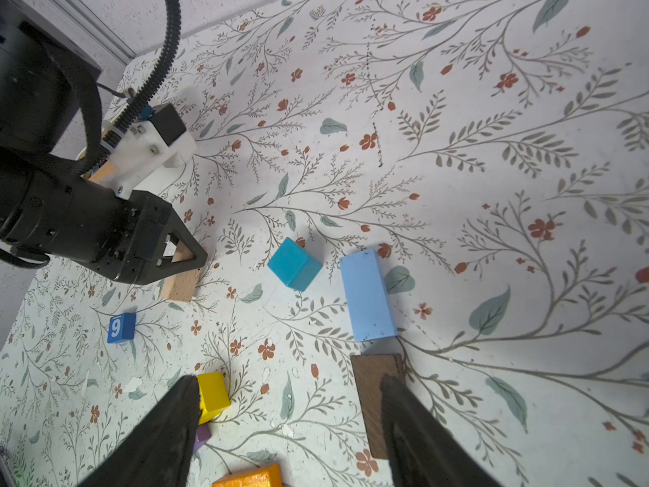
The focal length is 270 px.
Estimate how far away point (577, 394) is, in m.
0.14
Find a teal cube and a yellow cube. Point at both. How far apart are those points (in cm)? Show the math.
Teal cube: pixel (293, 266), depth ~ 22.0 cm
Yellow cube: pixel (215, 401), depth ~ 23.2 cm
Gap in the image plane ~ 12.9 cm
Depth gap = 23.2 - 22.0 = 1.2 cm
Total distance = sqrt(gap in the image plane**2 + depth gap**2) = sqrt(12.9**2 + 1.2**2) = 13.0 cm
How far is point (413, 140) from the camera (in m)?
0.23
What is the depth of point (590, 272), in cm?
15.6
